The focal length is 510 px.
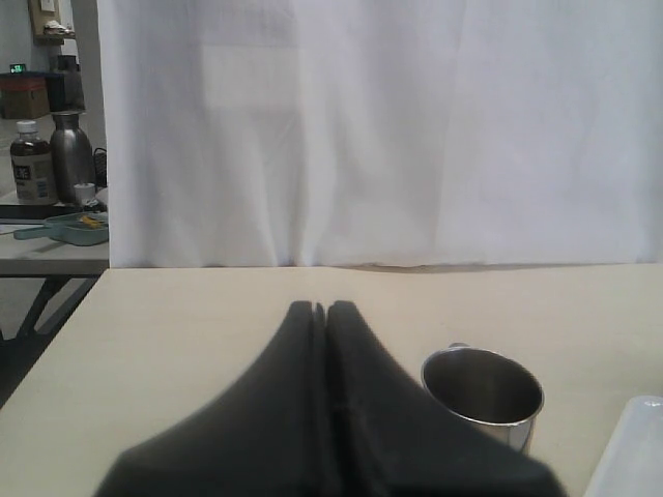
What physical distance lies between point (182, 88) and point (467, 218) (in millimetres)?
398

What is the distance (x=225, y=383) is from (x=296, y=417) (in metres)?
0.425

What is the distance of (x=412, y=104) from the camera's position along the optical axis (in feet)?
2.062

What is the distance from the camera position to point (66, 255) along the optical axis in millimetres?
710

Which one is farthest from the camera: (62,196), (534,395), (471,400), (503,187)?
(62,196)

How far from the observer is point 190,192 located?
2.114 ft

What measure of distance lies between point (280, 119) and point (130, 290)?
278 millimetres

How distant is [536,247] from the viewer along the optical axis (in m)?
0.712

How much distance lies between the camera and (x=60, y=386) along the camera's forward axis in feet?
1.502

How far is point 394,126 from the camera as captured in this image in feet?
2.083

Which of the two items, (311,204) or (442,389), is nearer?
(442,389)

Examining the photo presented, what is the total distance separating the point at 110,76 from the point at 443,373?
1.586ft

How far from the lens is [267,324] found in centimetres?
56.2

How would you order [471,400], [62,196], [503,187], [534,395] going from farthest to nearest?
1. [62,196]
2. [503,187]
3. [471,400]
4. [534,395]

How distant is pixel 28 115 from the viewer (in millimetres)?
4313

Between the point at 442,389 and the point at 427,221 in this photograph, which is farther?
the point at 427,221

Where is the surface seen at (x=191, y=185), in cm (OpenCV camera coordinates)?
(-17.4, -4.9, 64.1)

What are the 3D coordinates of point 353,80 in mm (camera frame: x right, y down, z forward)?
(29, -174, 613)

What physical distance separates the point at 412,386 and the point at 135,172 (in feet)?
2.003

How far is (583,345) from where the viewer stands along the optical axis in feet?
1.784

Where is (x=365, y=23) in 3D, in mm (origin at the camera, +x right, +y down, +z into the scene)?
(41, -234, 595)

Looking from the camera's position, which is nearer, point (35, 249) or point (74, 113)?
point (35, 249)

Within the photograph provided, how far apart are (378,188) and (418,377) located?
25.9 centimetres
